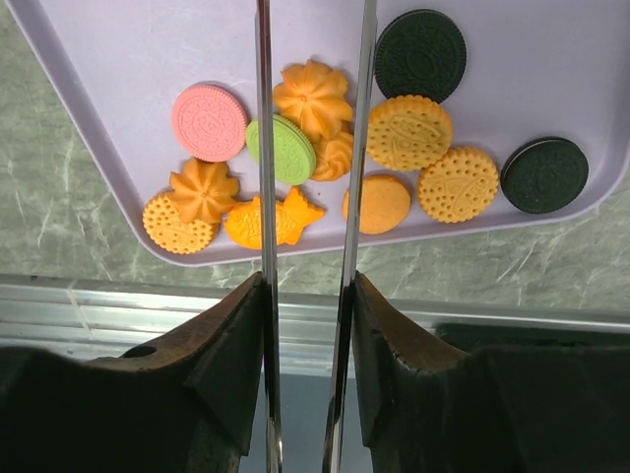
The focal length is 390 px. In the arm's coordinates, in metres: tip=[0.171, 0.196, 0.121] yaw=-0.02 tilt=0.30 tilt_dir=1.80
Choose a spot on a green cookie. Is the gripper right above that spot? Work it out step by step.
Green cookie: at (290, 150)
Spot straight below the gripper: (326, 176)
Gap right in the image ≈ -0.018 m
Gap up in the image ≈ 0.021 m
Image right, in the arm's axes = (cos(yaw), sin(yaw)) = (cos(-0.02), sin(-0.02)) = (1.000, -0.020)
Image up, in the arm's axes = (-sin(yaw), cos(yaw)) = (0.020, 1.000)
Move = gap right × image right + gap up × image up = -0.018 × (1.000, -0.020) + 0.021 × (0.020, 1.000) = (-0.018, 0.021) m
Target = tip + move = (0.171, 0.196) + (-0.018, 0.021) = (0.153, 0.217) m
Length of the move = √((-0.018)² + 0.021²) = 0.028 m
Lined up (within 0.02 m)? 0.028 ≥ 0.02, so no
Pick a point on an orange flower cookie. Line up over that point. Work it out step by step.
Orange flower cookie: at (313, 99)
Spot straight below the gripper: (326, 176)
Gap right in the image ≈ -0.007 m
Gap up in the image ≈ 0.046 m
Image right, in the arm's axes = (cos(yaw), sin(yaw)) = (cos(-0.02), sin(-0.02)) = (1.000, -0.020)
Image up, in the arm's axes = (-sin(yaw), cos(yaw)) = (0.020, 1.000)
Move = gap right × image right + gap up × image up = -0.007 × (1.000, -0.020) + 0.046 × (0.020, 1.000) = (-0.006, 0.046) m
Target = tip + move = (0.171, 0.196) + (-0.006, 0.046) = (0.165, 0.242) m
Length of the move = √((-0.006)² + 0.046²) = 0.046 m
Lined up before moving (within 0.02 m)? 0.046 ≥ 0.02, so no
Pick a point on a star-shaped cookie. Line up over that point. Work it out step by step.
Star-shaped cookie: at (204, 191)
Spot straight below the gripper: (326, 176)
Gap right in the image ≈ -0.074 m
Gap up in the image ≈ -0.009 m
Image right, in the arm's axes = (cos(yaw), sin(yaw)) = (cos(-0.02), sin(-0.02)) = (1.000, -0.020)
Image up, in the arm's axes = (-sin(yaw), cos(yaw)) = (0.020, 1.000)
Move = gap right × image right + gap up × image up = -0.074 × (1.000, -0.020) + (-0.009) × (0.020, 1.000) = (-0.074, -0.008) m
Target = tip + move = (0.171, 0.196) + (-0.074, -0.008) = (0.097, 0.188) m
Length of the move = √((-0.074)² + (-0.008)²) = 0.074 m
Lined up before moving (within 0.02 m)? 0.074 ≥ 0.02, so no
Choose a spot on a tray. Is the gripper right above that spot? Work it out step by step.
Tray: at (128, 49)
Spot straight below the gripper: (326, 176)
Gap right in the image ≈ -0.109 m
Gap up in the image ≈ 0.067 m
Image right, in the arm's axes = (cos(yaw), sin(yaw)) = (cos(-0.02), sin(-0.02)) = (1.000, -0.020)
Image up, in the arm's axes = (-sin(yaw), cos(yaw)) = (0.020, 1.000)
Move = gap right × image right + gap up × image up = -0.109 × (1.000, -0.020) + 0.067 × (0.020, 1.000) = (-0.108, 0.069) m
Target = tip + move = (0.171, 0.196) + (-0.108, 0.069) = (0.063, 0.265) m
Length of the move = √((-0.108)² + 0.069²) = 0.128 m
Lined up (within 0.02 m)? 0.128 ≥ 0.02, so no
